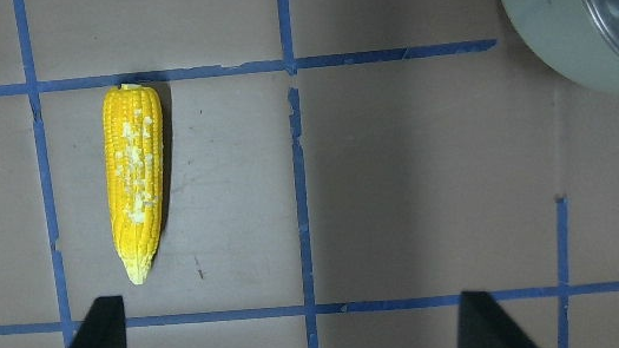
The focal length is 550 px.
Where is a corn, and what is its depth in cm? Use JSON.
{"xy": [132, 120], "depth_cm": 45.8}
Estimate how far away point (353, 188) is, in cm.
50.8
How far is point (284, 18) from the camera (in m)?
0.487
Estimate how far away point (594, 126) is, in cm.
49.3
